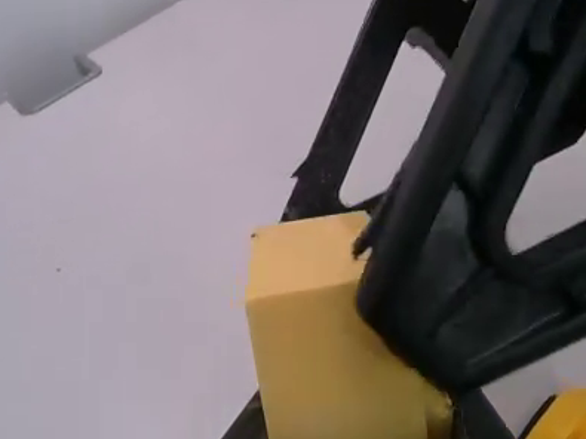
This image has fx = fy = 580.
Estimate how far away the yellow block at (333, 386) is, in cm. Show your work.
True span ≈ 1.8 cm
Edges: (261, 400), (415, 372)
Span in the image = √((415 - 261)² + (400 - 372)²) = 157 px
Distance = focal length · true span / span in the image = 580 · 1.8 / 157 = 6.6 cm
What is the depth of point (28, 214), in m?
0.352
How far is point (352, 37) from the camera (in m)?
0.435
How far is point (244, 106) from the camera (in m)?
0.397
